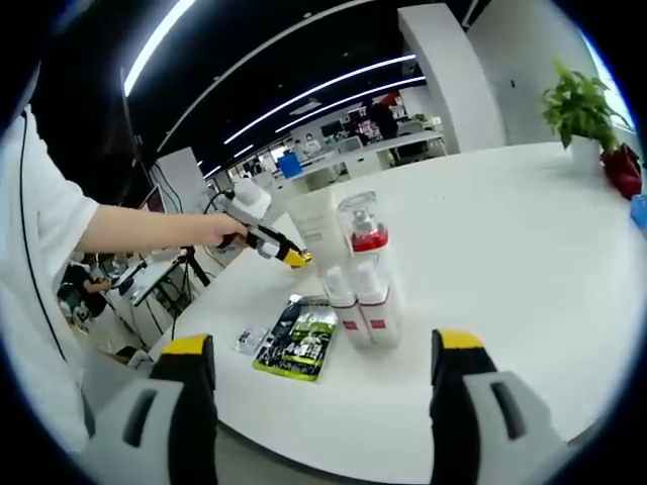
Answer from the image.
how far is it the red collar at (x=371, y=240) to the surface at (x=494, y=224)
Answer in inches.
12.2
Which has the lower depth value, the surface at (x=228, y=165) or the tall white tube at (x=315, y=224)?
tall white tube at (x=315, y=224)
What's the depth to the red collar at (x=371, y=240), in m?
0.204
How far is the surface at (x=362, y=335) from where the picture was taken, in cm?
21.7
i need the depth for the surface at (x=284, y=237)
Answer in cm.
46.0
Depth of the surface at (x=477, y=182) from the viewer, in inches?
19.6
